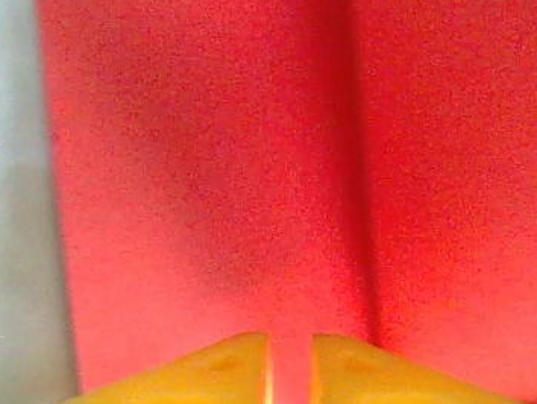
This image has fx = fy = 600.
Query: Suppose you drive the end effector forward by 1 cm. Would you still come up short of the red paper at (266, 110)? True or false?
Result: True
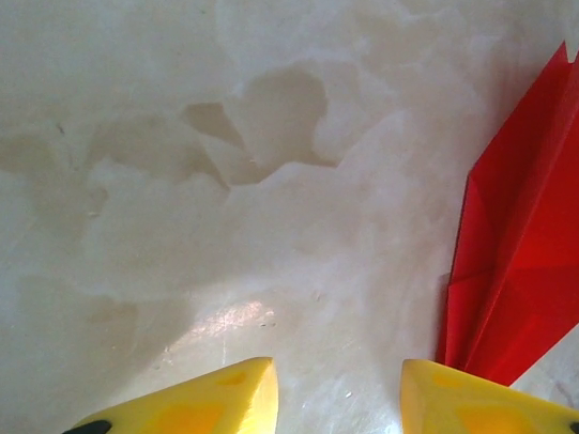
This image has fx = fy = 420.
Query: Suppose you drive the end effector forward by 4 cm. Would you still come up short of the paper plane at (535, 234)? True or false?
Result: True
